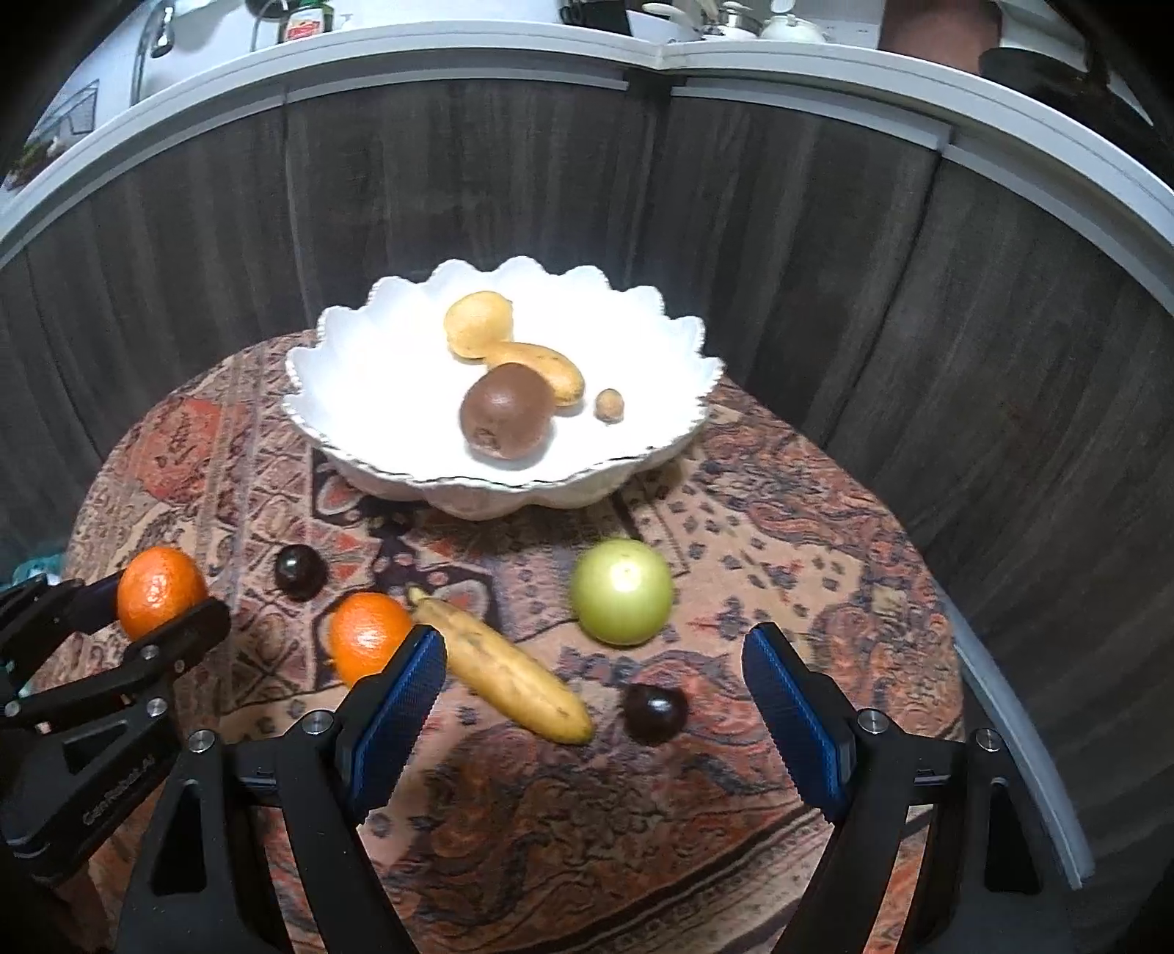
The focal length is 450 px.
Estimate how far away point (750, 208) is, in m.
0.365
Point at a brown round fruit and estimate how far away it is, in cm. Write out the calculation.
Location: (507, 412)
Opposite edges: (491, 457), (522, 365)
Span in pixels = sqrt((522 - 491)^2 + (457 - 365)^2) = 97 px
Real span: about 5.7 cm
Distance = focal length * real span / span in pixels = 450 * 5.7 / 97 = 26.4 cm
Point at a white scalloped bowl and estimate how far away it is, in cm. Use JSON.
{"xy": [381, 385], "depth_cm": 30.2}
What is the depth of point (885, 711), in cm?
18.4
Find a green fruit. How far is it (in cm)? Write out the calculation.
Location: (621, 584)
Opposite edges: (611, 644), (632, 539)
Span in pixels = sqrt((632 - 611)^2 + (644 - 539)^2) = 107 px
Real span: about 4.7 cm
Distance = focal length * real span / span in pixels = 450 * 4.7 / 107 = 19.8 cm
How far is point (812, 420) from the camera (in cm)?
39.4
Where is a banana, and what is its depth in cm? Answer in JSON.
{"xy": [507, 677], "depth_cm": 16.4}
